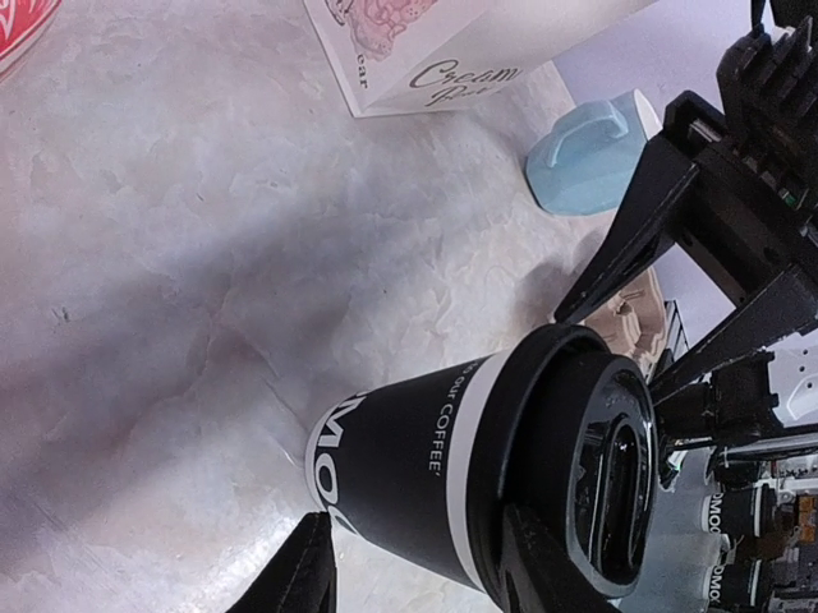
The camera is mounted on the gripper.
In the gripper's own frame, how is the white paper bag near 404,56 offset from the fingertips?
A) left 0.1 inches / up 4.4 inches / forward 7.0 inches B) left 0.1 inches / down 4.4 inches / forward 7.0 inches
A) left 0.1 inches / up 4.4 inches / forward 7.0 inches
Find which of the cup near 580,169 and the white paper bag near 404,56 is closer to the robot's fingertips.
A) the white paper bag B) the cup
A) the white paper bag
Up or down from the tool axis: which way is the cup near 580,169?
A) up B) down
A) up
